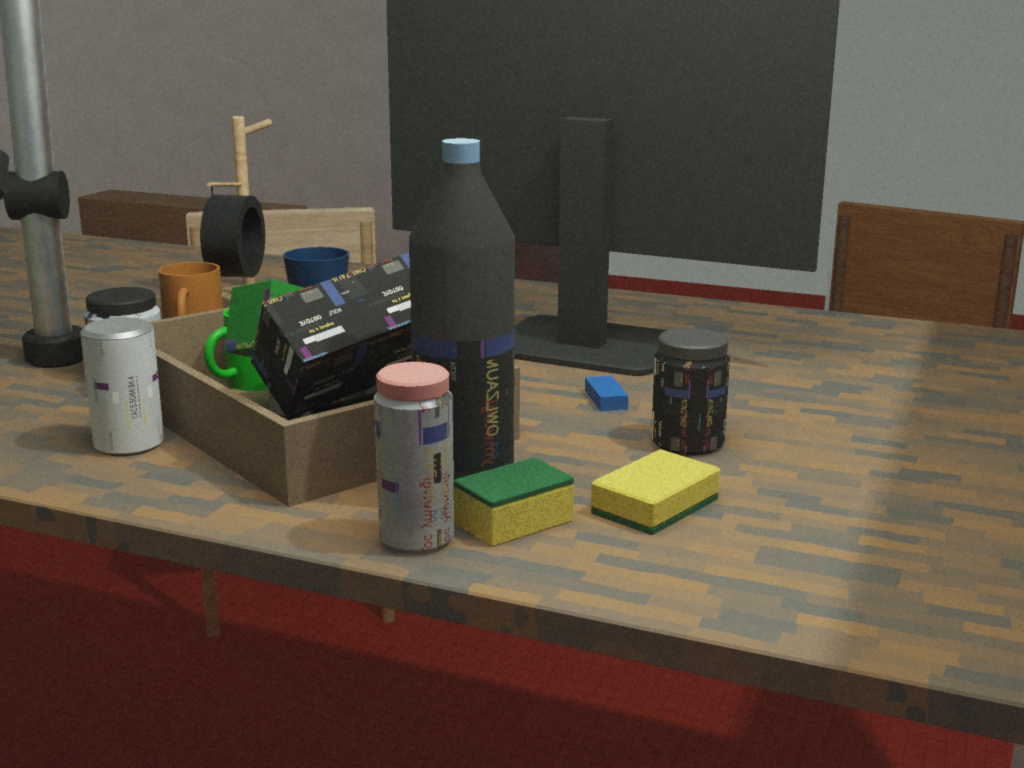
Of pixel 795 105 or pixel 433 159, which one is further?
pixel 433 159

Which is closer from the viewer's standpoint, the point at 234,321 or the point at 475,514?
the point at 475,514

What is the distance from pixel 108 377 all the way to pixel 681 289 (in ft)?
14.96

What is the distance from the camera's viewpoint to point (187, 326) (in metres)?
1.36

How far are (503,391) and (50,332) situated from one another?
0.67m

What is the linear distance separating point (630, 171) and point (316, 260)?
0.42 metres

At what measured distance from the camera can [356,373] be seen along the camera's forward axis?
112.6 cm

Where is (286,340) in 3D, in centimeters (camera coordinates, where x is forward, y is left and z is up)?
(105.9, 19.6, 3.8)

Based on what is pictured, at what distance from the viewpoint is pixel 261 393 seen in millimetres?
1333

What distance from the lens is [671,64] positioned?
53.57 inches

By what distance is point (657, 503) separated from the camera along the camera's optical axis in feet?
3.29

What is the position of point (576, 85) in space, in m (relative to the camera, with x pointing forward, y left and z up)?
(1.415, -0.075, 0.346)

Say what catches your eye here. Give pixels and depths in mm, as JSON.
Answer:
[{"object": "box", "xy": [334, 336], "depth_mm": 1075}, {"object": "sponge", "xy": [513, 501], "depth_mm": 986}]

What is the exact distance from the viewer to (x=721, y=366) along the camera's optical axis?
1149mm

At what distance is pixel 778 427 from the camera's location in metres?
1.25

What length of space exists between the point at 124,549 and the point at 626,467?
1.432ft

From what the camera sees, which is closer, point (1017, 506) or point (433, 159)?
point (1017, 506)

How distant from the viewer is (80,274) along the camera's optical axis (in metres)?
1.86
